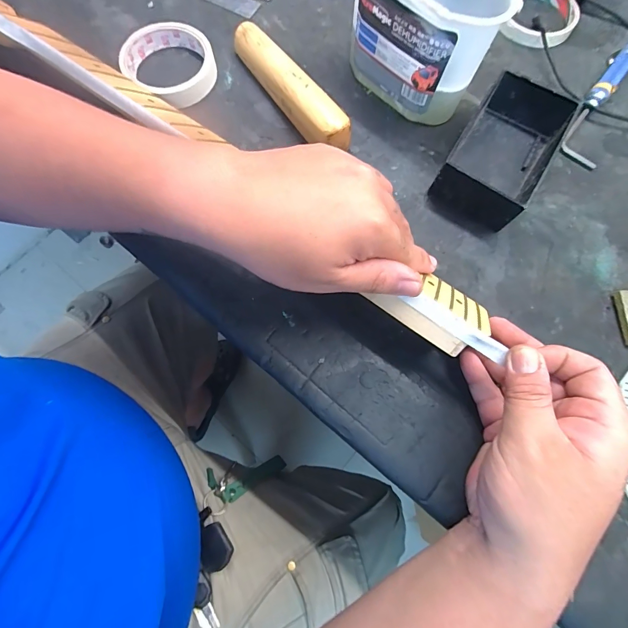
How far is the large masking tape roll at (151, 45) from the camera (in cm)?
34.4
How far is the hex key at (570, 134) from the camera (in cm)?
33.5
